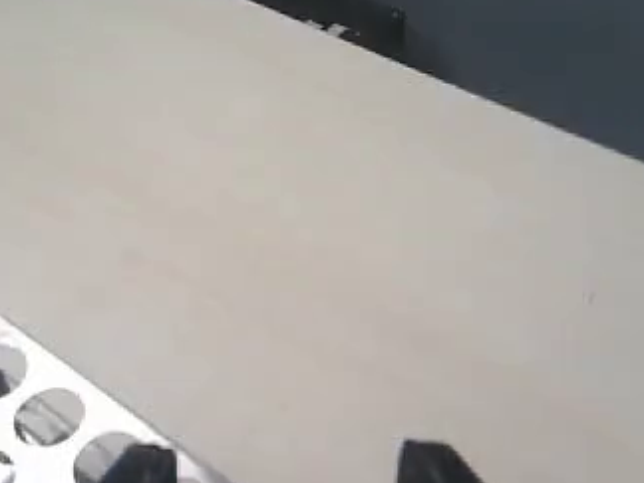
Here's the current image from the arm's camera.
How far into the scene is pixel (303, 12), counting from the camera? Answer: ~95.6 centimetres
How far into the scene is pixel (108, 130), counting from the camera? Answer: ~51.8 centimetres
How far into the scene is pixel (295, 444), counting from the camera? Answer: ~37.3 centimetres
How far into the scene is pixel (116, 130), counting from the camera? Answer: ~51.7 centimetres
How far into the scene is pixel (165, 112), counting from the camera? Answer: ~52.8 centimetres
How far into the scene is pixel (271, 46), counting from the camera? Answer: ~57.3 centimetres
